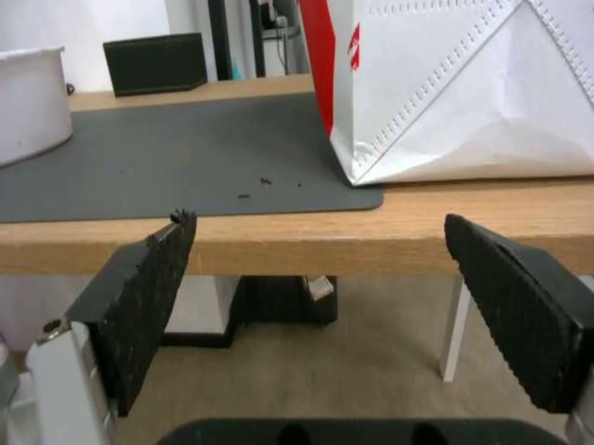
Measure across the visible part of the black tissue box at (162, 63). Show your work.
Physical size ≈ 23.2 cm
Edge pixels: (109, 70), (204, 59)
Size in pixels = √((204 - 109)² + (70 - 59)²) = 96 px
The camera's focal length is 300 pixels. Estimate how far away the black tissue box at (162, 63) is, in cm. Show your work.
Depth = focal length × physical size / size in pixels = 300 × 23.2 / 96 = 72.5 cm
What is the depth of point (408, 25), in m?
0.21
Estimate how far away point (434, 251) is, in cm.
19.8
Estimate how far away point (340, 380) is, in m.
1.08
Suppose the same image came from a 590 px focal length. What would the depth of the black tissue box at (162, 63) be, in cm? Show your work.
Depth = focal length × physical size / size in pixels = 590 × 23.2 / 96 = 142.6 cm
